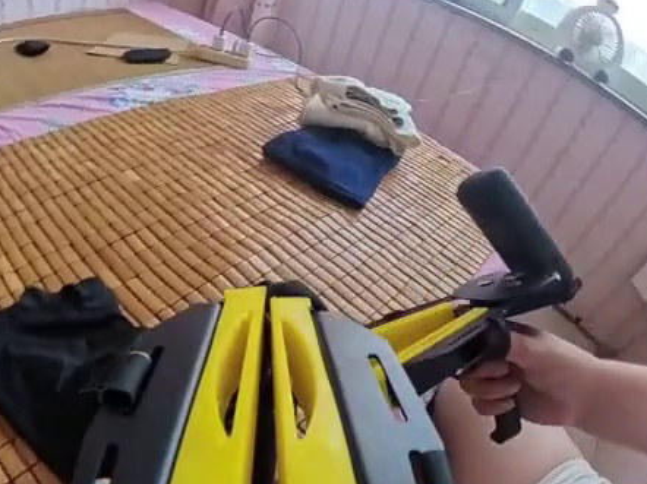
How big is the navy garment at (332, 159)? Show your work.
Real size ≈ 24.6 cm
Endpoints: (282, 133), (378, 183)
Size in pixels = √((378 - 282)² + (183 - 133)²) = 108 px
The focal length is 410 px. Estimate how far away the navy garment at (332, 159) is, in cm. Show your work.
Distance = focal length × real size / size in pixels = 410 × 24.6 / 108 = 93.4 cm
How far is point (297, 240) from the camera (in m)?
0.74
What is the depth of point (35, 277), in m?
0.56
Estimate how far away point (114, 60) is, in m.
1.17
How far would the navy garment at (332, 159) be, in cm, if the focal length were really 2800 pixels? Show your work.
Distance = focal length × real size / size in pixels = 2800 × 24.6 / 108 = 637.8 cm
